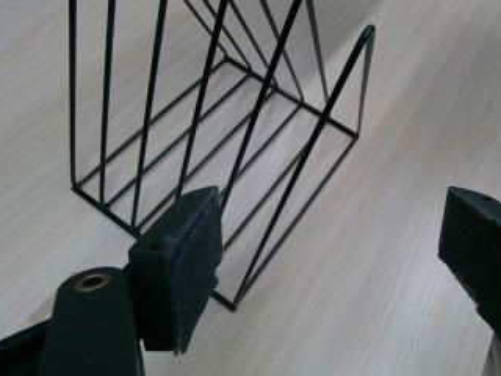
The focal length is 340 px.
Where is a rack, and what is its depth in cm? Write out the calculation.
Position in the image: (122, 202)
Opposite edges: (71, 155), (346, 155)
Size in pixels = 346 - 71 = 275 px
Physical size ≈ 23.8 cm
Distance from the camera = focal length * physical size / size in pixels = 340 * 23.8 / 275 = 29.4 cm
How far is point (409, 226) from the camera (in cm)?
29.4
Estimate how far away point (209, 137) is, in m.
0.308
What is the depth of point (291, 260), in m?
0.267
